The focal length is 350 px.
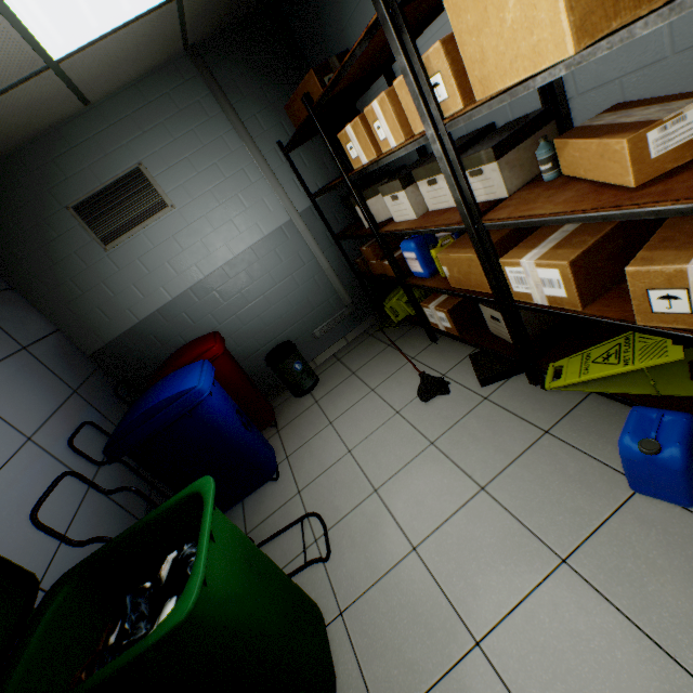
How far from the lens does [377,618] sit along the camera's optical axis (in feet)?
5.57

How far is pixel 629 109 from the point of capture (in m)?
1.28

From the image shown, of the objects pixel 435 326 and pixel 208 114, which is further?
pixel 208 114

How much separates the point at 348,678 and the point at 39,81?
4.07 m

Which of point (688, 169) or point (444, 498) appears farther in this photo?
point (444, 498)

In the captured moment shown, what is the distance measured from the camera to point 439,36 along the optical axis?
2145mm

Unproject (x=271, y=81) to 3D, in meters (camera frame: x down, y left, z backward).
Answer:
(-2.64, 0.75, -3.46)

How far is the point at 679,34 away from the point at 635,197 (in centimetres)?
78

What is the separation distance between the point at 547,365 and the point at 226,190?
333 cm

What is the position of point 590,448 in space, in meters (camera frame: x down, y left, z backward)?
(0.53, -1.27, -1.80)

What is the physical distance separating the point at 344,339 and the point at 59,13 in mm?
3459

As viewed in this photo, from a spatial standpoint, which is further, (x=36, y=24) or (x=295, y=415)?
(x=295, y=415)

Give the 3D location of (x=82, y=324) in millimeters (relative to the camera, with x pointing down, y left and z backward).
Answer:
(-220, 2613, -3434)

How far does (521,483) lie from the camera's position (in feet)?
6.07

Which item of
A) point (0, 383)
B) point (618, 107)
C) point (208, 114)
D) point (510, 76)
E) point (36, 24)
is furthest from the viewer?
point (208, 114)

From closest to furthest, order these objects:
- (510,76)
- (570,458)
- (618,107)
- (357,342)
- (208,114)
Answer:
(510,76)
(618,107)
(570,458)
(208,114)
(357,342)

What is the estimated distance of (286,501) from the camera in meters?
2.71

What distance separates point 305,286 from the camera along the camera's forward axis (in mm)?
4098

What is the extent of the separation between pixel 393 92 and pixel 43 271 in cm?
342

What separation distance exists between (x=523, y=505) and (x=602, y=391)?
2.30 feet

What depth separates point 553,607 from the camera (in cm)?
139

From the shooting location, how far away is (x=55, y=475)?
221 cm

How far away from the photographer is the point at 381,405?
3.03m
